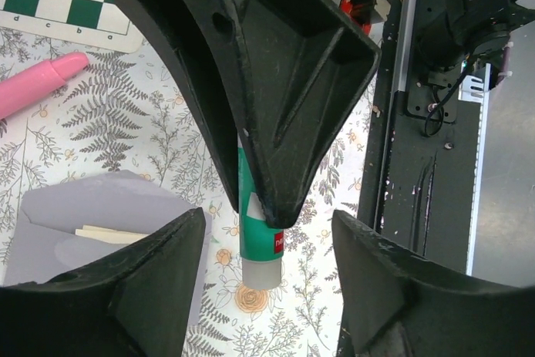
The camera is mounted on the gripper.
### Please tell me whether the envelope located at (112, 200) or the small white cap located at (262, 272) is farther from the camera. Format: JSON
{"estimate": "envelope"}

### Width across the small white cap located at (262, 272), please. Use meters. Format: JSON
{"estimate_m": 0.016}

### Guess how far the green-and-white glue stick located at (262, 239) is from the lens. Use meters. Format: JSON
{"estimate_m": 0.135}

